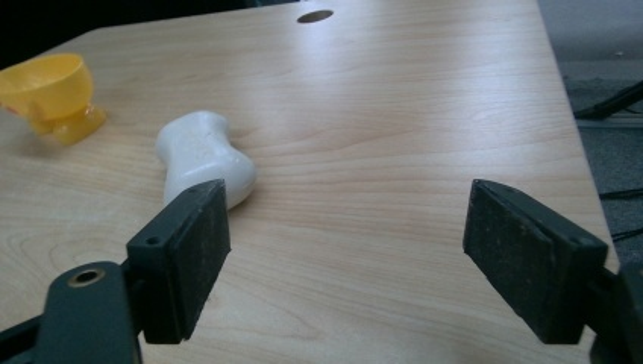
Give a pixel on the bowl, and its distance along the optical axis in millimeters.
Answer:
(52, 93), 267 millimeters

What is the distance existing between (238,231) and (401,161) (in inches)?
3.83

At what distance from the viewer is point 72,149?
11.56 inches

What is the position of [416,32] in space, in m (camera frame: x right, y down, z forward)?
(0.094, -0.146, 0.322)

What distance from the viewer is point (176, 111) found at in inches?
12.04

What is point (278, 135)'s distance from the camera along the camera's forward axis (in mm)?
235

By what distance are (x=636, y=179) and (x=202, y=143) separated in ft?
4.783

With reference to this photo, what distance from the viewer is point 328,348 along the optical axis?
120 millimetres

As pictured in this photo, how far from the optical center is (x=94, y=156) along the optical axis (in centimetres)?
27.2

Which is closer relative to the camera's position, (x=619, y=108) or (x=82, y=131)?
(x=82, y=131)

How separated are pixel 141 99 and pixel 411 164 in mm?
303

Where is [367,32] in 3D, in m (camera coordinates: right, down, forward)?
(0.050, -0.159, 0.352)

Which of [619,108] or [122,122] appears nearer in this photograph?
[122,122]

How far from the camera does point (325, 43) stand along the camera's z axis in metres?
0.357

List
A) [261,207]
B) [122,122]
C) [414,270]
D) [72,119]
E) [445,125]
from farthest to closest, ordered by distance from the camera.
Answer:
[122,122], [72,119], [445,125], [261,207], [414,270]

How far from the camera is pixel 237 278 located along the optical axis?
0.497ft

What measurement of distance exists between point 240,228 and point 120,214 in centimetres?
8.9

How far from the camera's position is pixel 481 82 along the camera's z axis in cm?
23.1
